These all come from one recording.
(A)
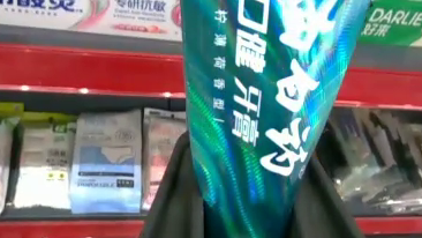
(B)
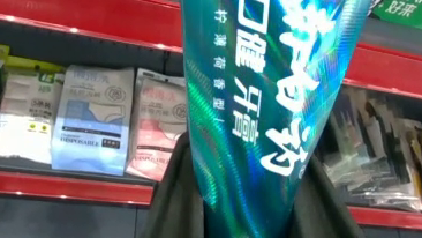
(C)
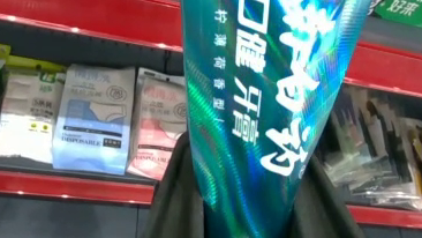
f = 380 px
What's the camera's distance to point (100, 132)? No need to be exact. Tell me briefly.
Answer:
Approximately 64 centimeters.
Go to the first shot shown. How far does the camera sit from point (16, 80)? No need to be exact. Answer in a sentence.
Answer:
The camera is 33 centimeters from point (16, 80).
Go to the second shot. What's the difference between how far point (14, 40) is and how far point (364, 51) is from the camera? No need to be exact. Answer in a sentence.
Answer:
Point (14, 40) is 36 centimeters farther back.
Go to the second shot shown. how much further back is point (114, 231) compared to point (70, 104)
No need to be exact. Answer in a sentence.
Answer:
My estimate is 34 centimeters.
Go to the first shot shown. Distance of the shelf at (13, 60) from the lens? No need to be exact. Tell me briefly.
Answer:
Around 32 centimeters.
